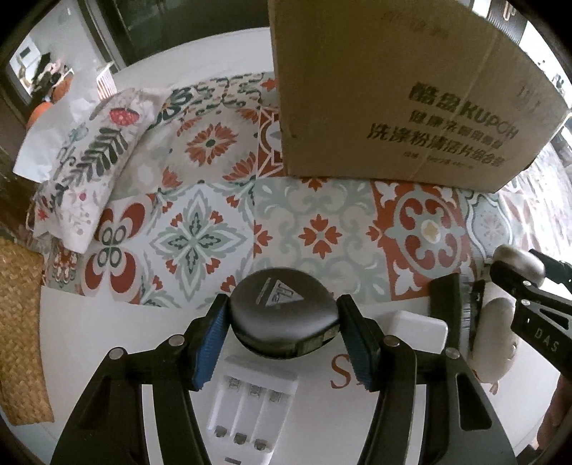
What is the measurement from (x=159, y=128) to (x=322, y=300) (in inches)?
9.88

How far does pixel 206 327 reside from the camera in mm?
80

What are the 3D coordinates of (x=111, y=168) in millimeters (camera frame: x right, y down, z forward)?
(-166, -72, 154)

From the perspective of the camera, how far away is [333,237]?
149 millimetres

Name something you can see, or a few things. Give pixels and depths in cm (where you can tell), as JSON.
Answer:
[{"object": "dark grey round case", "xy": [282, 315], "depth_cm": 9.4}, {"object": "patterned tile cloth", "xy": [193, 243], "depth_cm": 15.3}, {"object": "white counter", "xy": [89, 333]}, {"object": "cardboard box", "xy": [393, 107], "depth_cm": 8.6}, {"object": "white battery charger", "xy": [250, 408], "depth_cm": 10.8}]

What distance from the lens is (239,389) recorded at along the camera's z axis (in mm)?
111

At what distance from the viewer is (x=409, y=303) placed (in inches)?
5.15

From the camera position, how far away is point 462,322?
98 mm

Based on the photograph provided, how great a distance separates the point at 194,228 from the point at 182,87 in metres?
0.239

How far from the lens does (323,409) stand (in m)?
0.112

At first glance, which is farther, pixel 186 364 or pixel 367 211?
pixel 367 211

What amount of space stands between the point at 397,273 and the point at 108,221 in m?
0.257

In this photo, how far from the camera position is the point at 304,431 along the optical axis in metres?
0.107

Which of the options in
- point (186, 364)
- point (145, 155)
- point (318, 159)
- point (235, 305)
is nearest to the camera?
point (186, 364)

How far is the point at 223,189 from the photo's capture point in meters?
0.166

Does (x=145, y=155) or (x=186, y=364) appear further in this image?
(x=145, y=155)

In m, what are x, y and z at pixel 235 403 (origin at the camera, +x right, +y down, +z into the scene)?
(-0.030, 0.101, 0.109)

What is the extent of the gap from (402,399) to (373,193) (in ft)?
0.483
